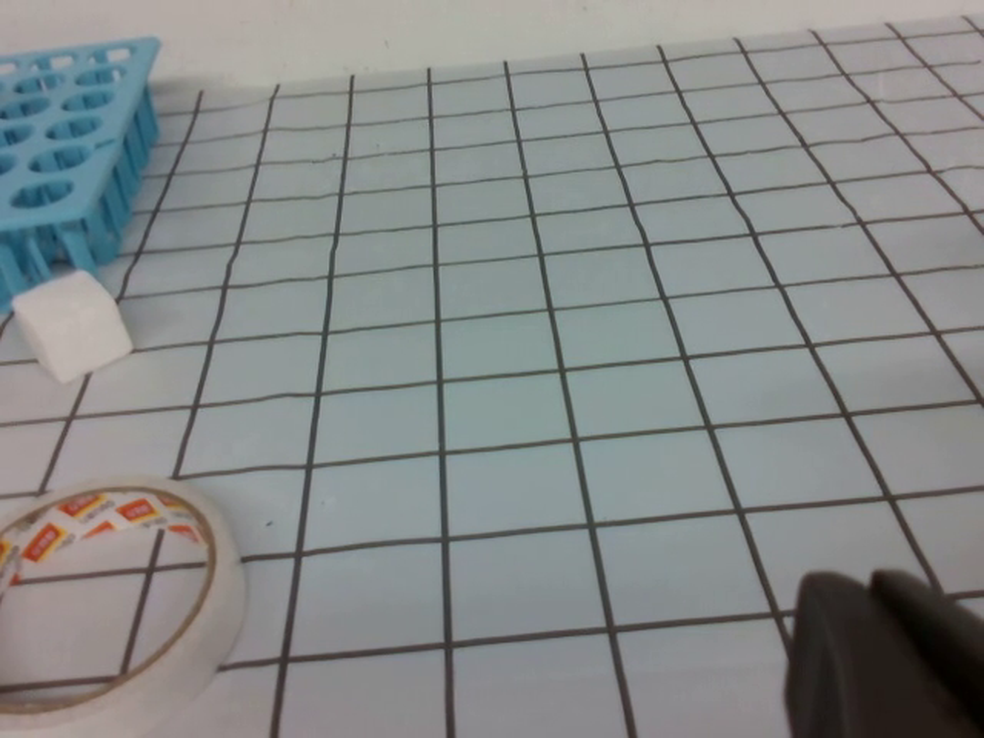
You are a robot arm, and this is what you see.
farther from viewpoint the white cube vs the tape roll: The white cube
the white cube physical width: 3.3 cm
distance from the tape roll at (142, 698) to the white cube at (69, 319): 15.3 cm
